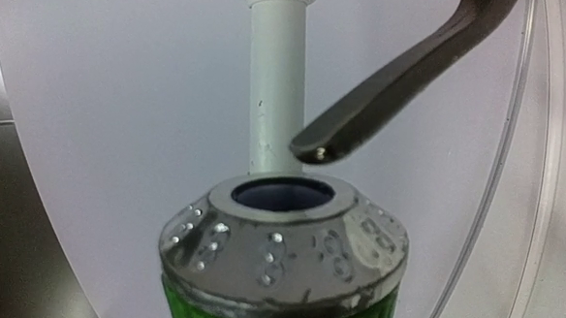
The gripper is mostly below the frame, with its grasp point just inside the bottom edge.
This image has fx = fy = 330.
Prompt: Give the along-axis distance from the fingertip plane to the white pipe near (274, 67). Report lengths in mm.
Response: 77 millimeters

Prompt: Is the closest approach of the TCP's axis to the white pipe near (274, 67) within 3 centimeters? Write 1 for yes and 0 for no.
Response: 0

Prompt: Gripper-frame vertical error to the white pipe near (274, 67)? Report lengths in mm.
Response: up by 54 millimeters

